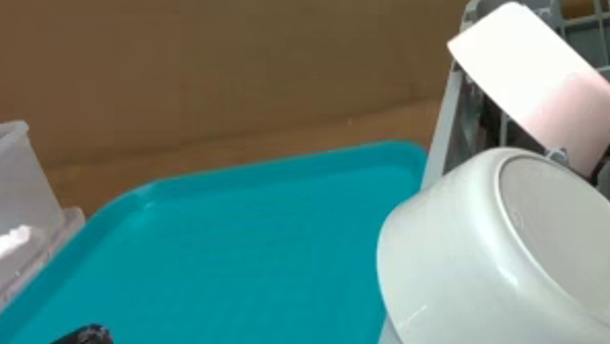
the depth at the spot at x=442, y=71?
It's roughly 0.618 metres from the lens.

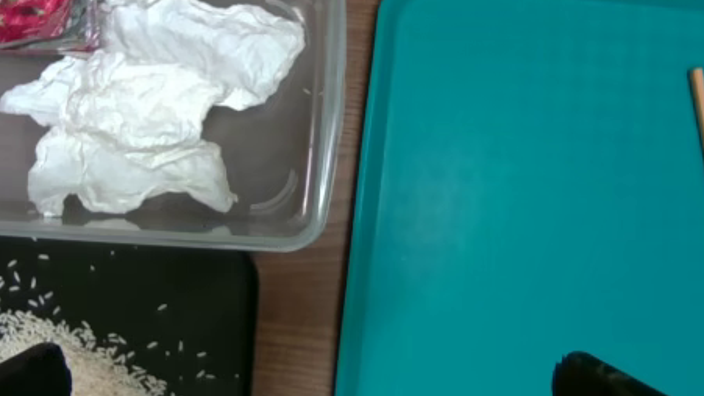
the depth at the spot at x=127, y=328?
It's roughly 0.336 metres from the lens.

